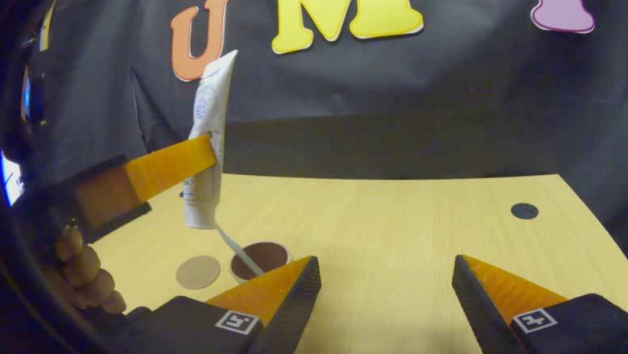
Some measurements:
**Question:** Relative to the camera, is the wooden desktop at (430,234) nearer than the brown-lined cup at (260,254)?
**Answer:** nope

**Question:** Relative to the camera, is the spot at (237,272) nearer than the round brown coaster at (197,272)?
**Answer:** yep

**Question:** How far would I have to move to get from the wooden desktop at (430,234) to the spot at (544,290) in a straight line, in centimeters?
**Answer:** approx. 32.9 cm

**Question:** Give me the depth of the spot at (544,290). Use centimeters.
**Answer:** approx. 7.0 cm

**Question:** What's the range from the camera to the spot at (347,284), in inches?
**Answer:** approx. 13.1 in

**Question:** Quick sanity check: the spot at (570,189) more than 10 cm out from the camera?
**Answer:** yep

